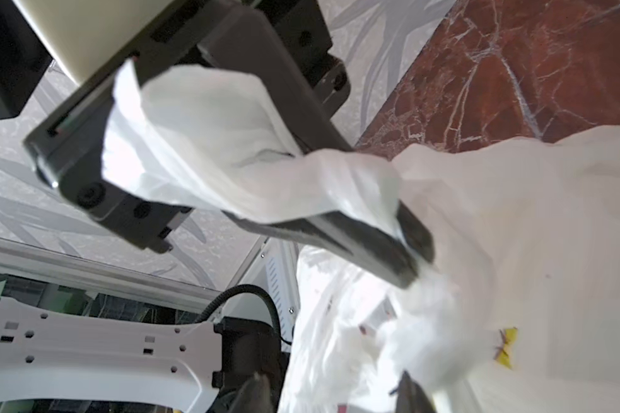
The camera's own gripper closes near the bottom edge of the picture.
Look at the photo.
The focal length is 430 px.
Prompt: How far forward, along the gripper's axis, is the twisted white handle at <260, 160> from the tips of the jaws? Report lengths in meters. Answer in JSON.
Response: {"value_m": 0.027}

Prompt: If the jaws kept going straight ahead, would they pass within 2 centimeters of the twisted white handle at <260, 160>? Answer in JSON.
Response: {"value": false}

